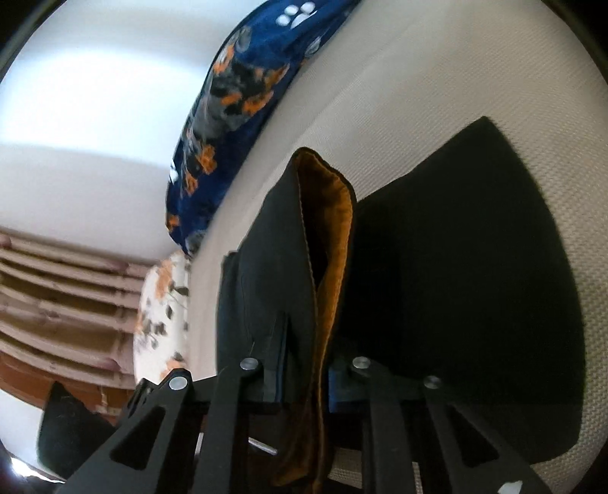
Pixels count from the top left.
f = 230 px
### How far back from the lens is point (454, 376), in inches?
3.1 in

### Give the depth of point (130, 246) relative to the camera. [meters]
0.973 m

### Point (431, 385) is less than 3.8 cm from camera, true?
no

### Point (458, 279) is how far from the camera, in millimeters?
87 mm

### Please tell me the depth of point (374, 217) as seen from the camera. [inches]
5.3 in

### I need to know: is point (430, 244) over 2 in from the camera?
yes

